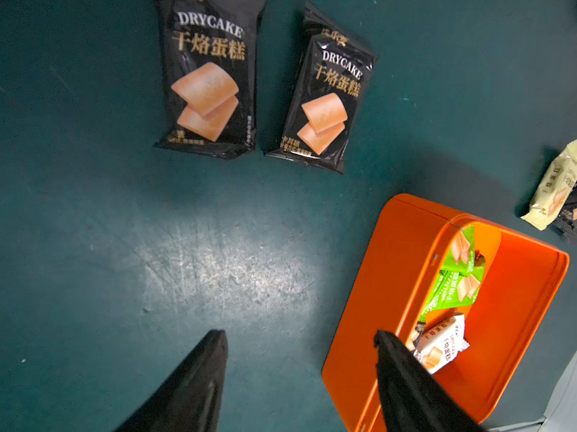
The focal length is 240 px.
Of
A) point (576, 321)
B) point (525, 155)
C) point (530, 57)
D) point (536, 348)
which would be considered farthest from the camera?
point (576, 321)

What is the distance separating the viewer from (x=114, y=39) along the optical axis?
10.8cm

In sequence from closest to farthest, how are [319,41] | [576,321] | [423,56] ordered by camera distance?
[319,41]
[423,56]
[576,321]

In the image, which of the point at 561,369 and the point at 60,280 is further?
the point at 561,369

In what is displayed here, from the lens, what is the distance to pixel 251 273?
16.6 cm

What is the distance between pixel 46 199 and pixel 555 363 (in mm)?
762

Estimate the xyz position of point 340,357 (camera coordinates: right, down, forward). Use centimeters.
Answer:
(4.3, 10.9, 20.0)

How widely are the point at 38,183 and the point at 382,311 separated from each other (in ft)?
0.67

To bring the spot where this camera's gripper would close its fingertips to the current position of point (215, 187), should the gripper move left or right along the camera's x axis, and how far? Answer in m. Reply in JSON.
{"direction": "left", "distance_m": 0.047}

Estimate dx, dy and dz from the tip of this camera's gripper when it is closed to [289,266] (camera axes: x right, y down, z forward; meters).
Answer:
(-0.004, -0.014, 0.078)

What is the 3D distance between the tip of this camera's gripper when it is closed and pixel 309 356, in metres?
0.13

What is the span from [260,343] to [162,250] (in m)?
0.10

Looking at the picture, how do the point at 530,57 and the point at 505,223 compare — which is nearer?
the point at 530,57

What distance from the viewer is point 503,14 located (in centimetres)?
17.1

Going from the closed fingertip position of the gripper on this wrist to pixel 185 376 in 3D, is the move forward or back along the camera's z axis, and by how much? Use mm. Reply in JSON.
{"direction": "back", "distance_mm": 28}

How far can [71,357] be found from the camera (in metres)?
0.14

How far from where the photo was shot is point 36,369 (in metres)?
0.14

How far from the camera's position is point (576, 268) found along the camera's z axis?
35.6cm

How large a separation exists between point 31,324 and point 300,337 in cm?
16.0

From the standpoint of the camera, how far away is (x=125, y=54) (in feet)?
0.36

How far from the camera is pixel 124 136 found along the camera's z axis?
4.74 inches

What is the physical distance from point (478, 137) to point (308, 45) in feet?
0.57

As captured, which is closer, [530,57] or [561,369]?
[530,57]

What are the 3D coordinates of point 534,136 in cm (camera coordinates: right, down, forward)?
(24.6, -7.4, 22.6)

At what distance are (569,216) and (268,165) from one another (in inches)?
14.54

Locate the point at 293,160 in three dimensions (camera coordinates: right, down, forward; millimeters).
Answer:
(3, -31, 141)

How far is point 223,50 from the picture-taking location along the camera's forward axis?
0.11m
